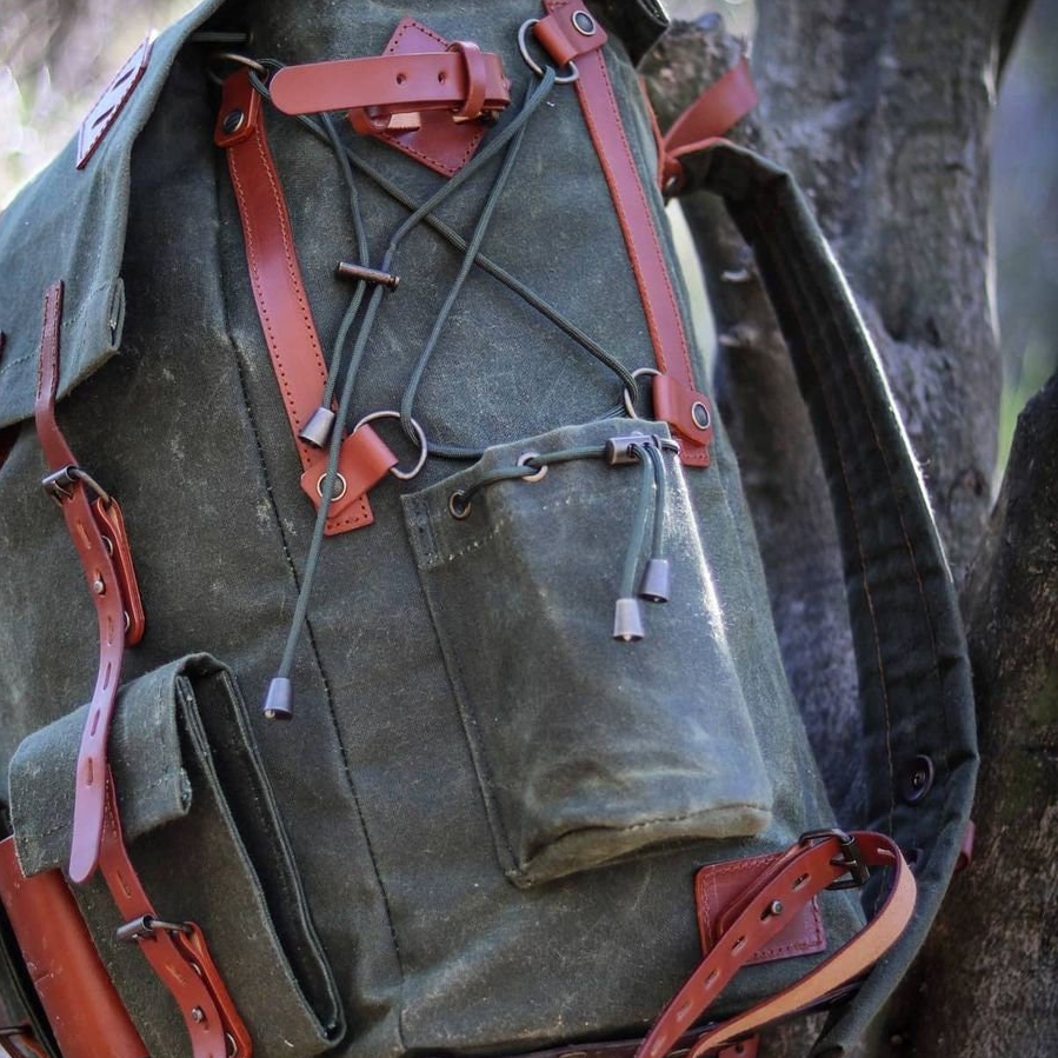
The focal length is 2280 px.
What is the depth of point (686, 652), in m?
0.766
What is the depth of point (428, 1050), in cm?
78.2
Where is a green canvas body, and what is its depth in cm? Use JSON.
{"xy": [420, 627], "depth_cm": 80.3}
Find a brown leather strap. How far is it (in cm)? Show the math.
Location: (100, 587)
Opposite edges: (62, 283), (91, 873)
Span in the image = √((91 - 62)² + (873 - 283)²) = 591 px
Real span ≈ 21.7 cm
Depth = focal length · real span / span in the image = 2280 · 21.7 / 591 = 83.7 cm
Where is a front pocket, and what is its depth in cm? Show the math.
Location: (565, 665)
Opposite edges: (501, 446), (654, 844)
Span in the image = √((654 - 501)² + (844 - 446)²) = 426 px
Real span ≈ 14.3 cm
Depth = focal length · real span / span in the image = 2280 · 14.3 / 426 = 76.5 cm
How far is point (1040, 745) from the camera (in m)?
0.898
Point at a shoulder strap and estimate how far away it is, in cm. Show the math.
Location: (873, 554)
Opposite edges: (778, 166), (905, 967)
Span in the image = √((905 - 778)² + (967 - 166)²) = 811 px
Real span ≈ 33.4 cm
Depth = focal length · real span / span in the image = 2280 · 33.4 / 811 = 93.9 cm
